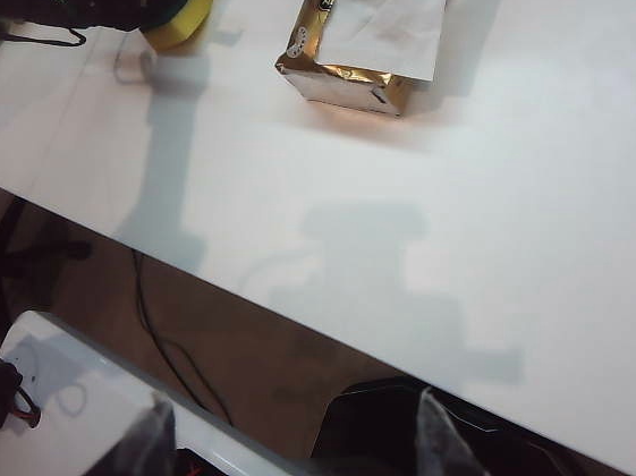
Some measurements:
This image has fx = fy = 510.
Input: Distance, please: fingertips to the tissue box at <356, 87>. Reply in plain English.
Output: Looks like 30.6 cm.
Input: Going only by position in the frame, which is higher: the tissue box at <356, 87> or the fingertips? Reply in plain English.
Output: In the frame, the tissue box at <356, 87> appears higher than the fingertips.
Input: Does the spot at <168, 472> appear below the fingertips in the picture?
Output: Yes.
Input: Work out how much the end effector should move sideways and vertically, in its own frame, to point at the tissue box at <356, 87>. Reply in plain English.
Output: It's 1.0 cm to the right and 4.4 cm down in the gripper's frame.
